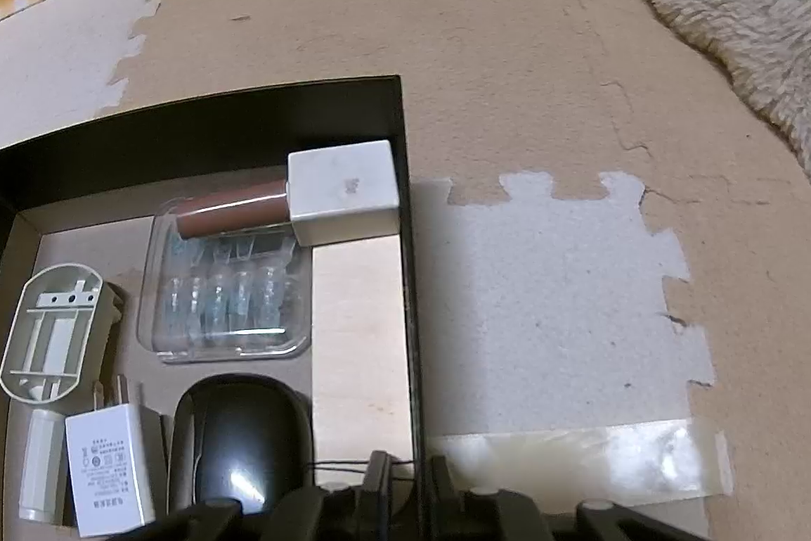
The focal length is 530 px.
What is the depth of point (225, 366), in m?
0.198
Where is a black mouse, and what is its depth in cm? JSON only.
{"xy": [240, 442], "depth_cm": 16.0}
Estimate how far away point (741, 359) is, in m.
0.196
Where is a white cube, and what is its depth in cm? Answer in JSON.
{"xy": [344, 192], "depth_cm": 18.1}
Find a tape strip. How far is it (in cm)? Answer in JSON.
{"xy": [581, 463], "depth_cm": 18.4}
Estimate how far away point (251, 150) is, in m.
0.191
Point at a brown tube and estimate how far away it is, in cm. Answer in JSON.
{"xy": [233, 217], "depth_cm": 18.5}
